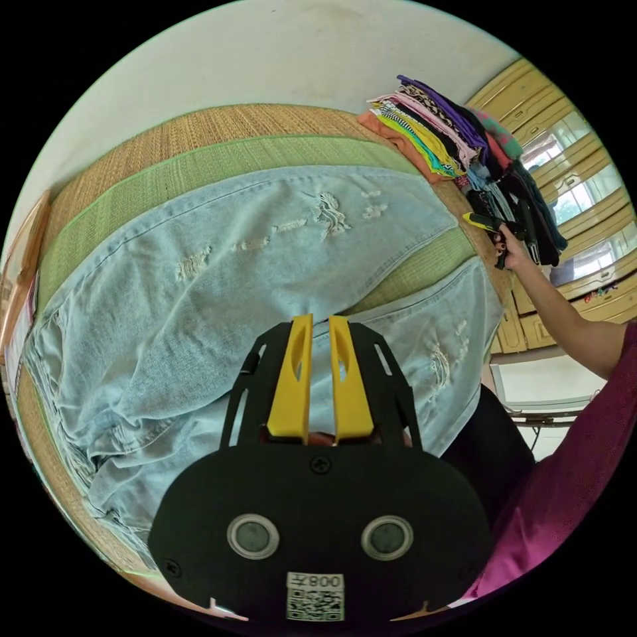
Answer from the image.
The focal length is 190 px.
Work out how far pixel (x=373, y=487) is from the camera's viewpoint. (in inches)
1.6

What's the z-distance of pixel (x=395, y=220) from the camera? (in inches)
14.0

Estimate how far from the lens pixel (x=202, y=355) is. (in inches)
6.3

